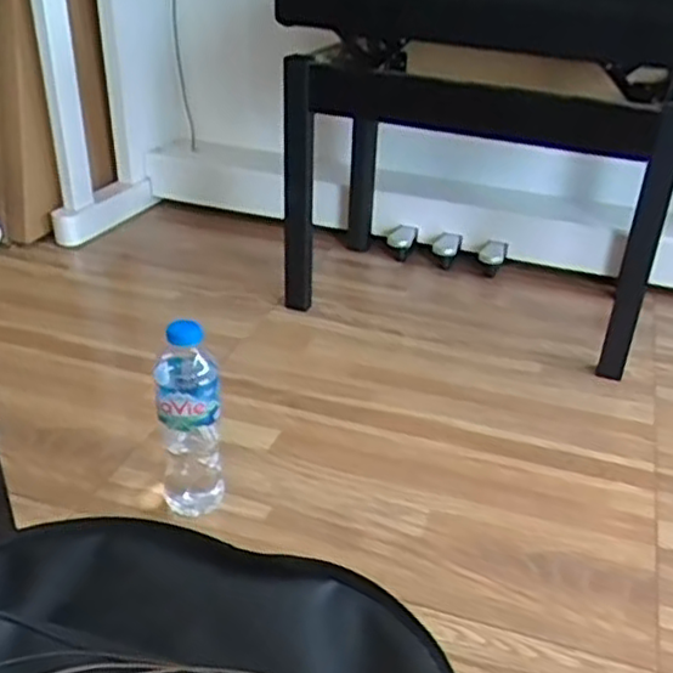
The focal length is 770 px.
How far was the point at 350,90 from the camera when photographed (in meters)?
1.292

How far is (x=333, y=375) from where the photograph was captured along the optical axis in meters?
1.102

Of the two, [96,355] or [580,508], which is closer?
[580,508]

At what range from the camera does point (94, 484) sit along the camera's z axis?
0.869m

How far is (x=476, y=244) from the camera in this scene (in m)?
1.440

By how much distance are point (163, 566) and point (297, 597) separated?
4.42 inches

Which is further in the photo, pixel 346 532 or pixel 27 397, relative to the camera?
pixel 27 397

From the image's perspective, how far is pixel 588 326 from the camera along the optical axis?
4.037 feet

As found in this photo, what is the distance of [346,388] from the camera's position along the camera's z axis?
3.519 ft

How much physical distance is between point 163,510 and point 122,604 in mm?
263

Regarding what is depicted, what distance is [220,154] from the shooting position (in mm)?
1575

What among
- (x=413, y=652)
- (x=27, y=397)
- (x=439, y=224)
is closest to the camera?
(x=413, y=652)

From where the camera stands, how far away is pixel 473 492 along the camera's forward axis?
2.865 feet

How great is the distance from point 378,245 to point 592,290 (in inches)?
15.80

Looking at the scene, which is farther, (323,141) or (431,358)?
(323,141)

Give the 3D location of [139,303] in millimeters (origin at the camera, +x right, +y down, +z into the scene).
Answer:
(-331, -55, 1323)

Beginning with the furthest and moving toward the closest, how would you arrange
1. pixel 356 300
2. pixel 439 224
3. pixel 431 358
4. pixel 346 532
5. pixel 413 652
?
pixel 439 224 → pixel 356 300 → pixel 431 358 → pixel 346 532 → pixel 413 652

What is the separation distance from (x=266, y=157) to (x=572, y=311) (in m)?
0.629

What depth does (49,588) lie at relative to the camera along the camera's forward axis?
1.907 feet

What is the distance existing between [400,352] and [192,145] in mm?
744

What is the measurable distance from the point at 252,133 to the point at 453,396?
0.757 m

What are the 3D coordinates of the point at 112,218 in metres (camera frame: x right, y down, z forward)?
(-0.432, -0.227, 1.531)

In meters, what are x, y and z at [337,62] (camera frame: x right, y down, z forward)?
(0.002, -0.423, 1.227)
